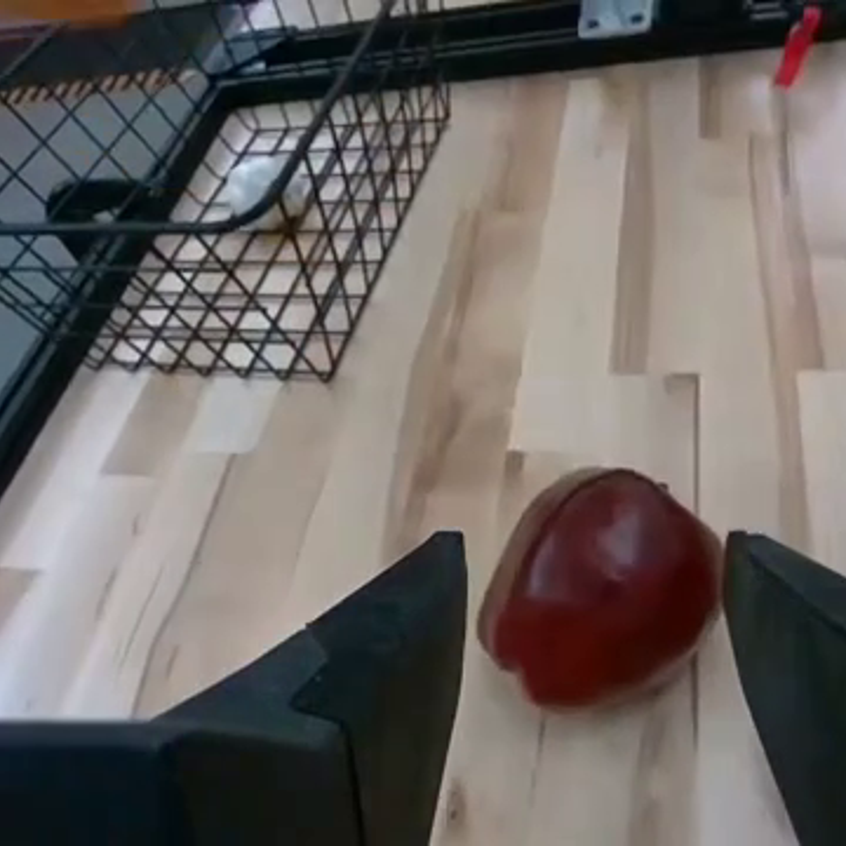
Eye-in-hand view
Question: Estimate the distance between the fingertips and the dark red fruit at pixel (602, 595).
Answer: 128 millimetres

